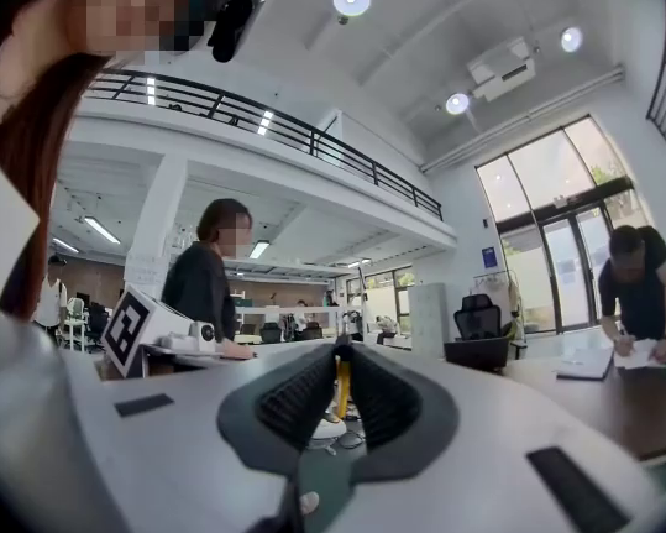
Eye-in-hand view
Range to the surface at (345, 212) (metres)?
Approximately 2.294m.
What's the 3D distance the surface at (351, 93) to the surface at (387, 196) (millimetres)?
3003mm or so.
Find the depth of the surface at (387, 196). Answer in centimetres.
About 246.9cm from the camera.
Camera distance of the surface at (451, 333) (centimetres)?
Roughly 380.8cm.
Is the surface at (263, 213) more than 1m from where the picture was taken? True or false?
true
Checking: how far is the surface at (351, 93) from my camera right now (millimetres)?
Close to 3183mm.
